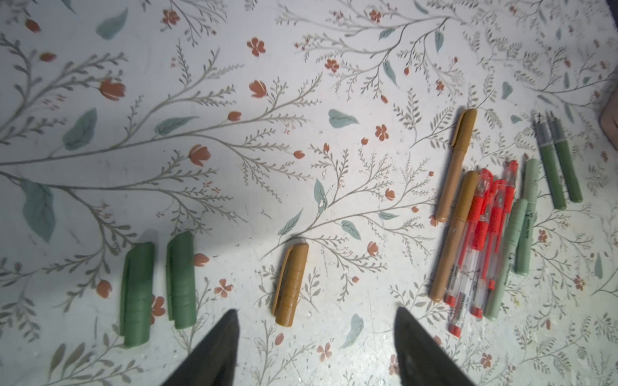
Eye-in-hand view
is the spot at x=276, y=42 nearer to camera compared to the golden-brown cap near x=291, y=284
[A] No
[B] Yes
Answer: A
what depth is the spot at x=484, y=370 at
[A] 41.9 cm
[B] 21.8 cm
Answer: B
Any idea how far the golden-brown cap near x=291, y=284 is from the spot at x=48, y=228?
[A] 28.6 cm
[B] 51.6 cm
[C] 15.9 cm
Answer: C
